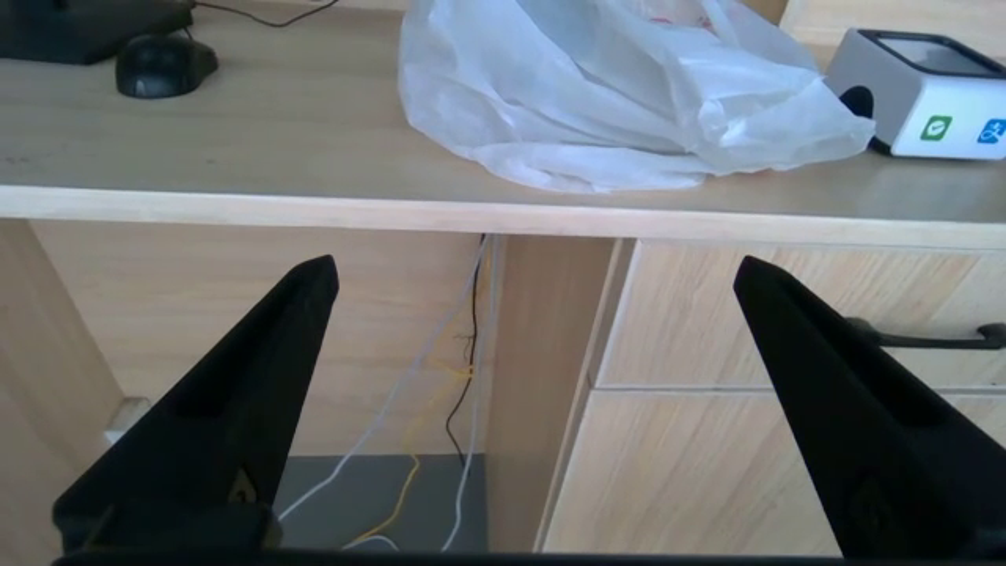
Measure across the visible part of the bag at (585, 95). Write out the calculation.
True size ≈ 24.5 cm
Opposite edges: (400, 95), (833, 95)
Size in pixels = 833 − 400 = 433 px
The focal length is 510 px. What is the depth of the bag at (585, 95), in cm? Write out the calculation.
Depth = focal length × true size ÷ size in pixels = 510 × 24.5 ÷ 433 = 28.9 cm
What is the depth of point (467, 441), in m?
1.112
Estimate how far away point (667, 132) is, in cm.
27.3
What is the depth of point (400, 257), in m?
0.822
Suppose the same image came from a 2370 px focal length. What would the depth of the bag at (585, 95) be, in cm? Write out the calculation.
Depth = focal length × true size ÷ size in pixels = 2370 × 24.5 ÷ 433 = 134.1 cm
